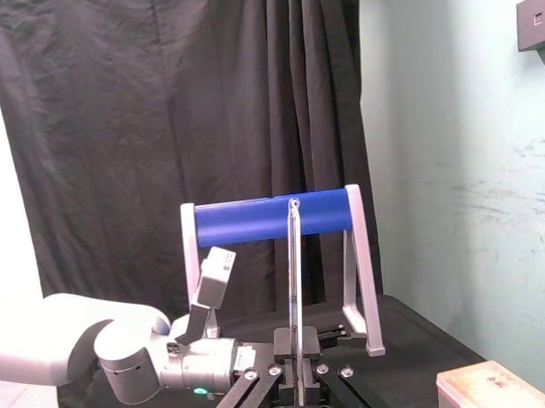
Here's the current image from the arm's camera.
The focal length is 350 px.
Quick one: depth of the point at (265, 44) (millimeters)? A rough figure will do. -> 1134 mm.
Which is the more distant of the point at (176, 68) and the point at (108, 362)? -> The point at (176, 68).
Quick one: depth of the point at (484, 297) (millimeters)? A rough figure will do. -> 881 mm.
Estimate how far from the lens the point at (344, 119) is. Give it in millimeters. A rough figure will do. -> 915 mm.
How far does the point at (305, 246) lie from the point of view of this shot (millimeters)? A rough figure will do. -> 1116 mm.
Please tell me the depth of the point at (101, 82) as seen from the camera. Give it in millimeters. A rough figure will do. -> 1273 mm.
